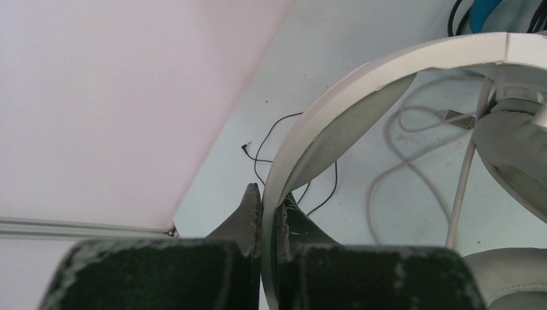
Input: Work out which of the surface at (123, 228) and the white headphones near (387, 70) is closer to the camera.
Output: the white headphones near (387, 70)
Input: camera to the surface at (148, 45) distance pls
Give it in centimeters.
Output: 56.5 cm
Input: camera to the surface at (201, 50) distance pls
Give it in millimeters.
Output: 630 mm
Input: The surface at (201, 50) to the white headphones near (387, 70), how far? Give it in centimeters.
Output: 61.9 cm
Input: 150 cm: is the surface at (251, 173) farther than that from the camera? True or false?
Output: false
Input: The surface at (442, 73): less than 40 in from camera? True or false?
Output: true
